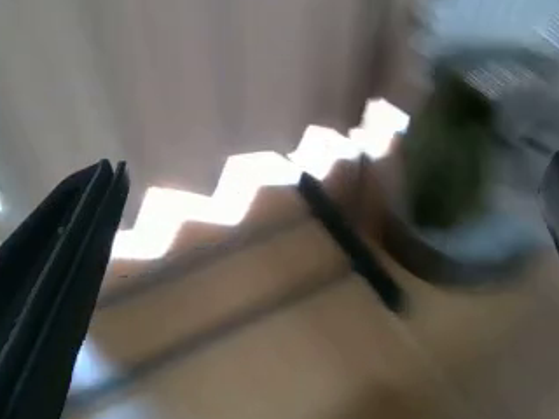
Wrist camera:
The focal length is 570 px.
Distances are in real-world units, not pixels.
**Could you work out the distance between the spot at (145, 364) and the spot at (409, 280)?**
51.6 cm.

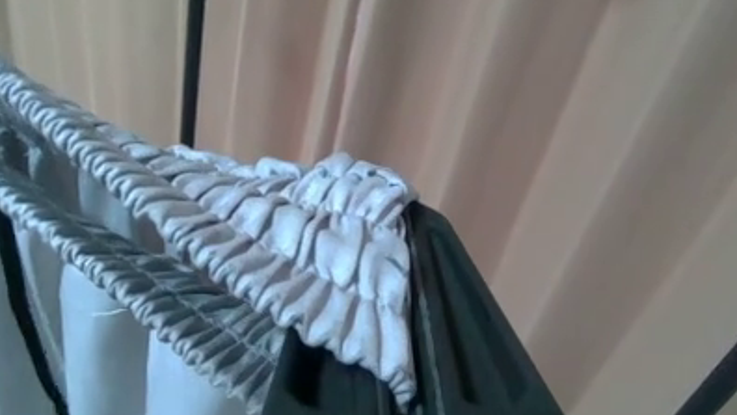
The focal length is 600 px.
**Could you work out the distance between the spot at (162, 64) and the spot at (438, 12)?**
58.1 cm.

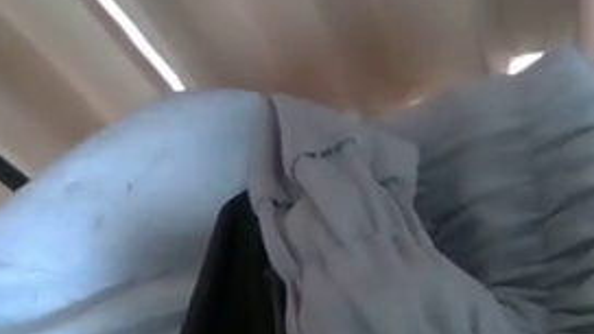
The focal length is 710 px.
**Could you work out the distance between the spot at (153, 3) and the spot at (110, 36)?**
6.5 cm.

